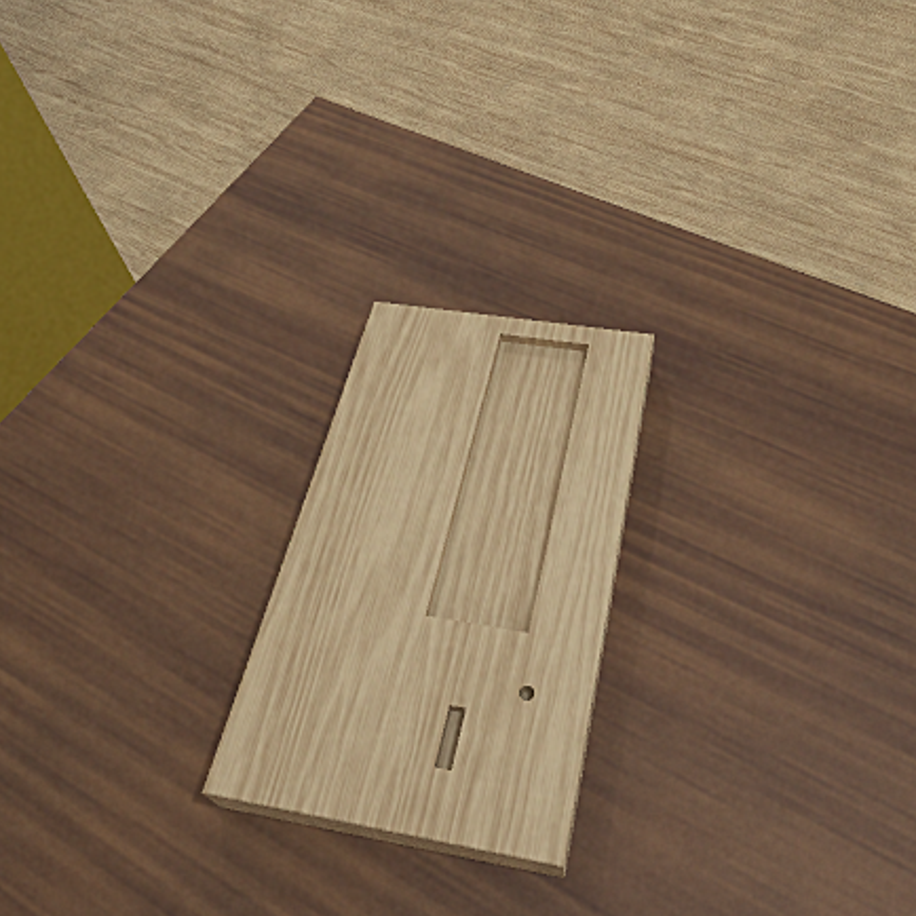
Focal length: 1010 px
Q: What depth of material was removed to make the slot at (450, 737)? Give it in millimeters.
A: 6 mm
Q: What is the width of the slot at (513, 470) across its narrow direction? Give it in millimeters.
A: 37 mm
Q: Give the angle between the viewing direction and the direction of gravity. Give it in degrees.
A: 33°
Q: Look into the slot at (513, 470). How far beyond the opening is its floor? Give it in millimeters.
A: 5 mm
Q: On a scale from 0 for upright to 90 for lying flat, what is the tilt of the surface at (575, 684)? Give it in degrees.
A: 90°
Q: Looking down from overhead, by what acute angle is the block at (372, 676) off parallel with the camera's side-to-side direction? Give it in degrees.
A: 77°
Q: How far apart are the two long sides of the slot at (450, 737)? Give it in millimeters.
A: 6 mm
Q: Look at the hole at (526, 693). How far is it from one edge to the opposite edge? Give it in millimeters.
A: 5 mm
